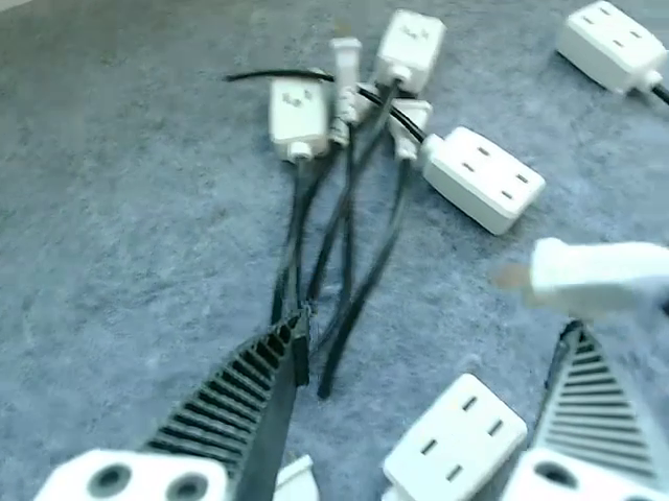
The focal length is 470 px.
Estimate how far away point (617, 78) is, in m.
0.232
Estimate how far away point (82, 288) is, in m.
0.234
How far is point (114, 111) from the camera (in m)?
0.279
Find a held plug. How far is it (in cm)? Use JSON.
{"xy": [596, 277], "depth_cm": 9.2}
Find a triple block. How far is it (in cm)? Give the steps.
Pixel: (483, 177)
Opposite edges: (428, 138), (523, 210)
Apparent span = √((523 − 428)² + (210 − 138)²) = 119 px
True span ≈ 5.4 cm
Distance = focal length × true span ÷ apparent span = 470 × 5.4 ÷ 119 = 21.3 cm
